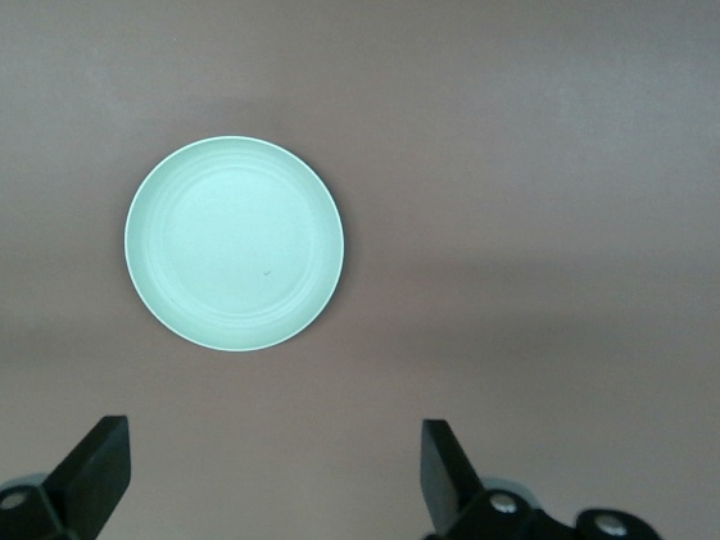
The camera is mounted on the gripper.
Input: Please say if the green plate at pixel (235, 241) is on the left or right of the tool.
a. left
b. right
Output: a
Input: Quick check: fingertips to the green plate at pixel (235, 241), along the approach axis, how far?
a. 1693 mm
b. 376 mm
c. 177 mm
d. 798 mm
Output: b
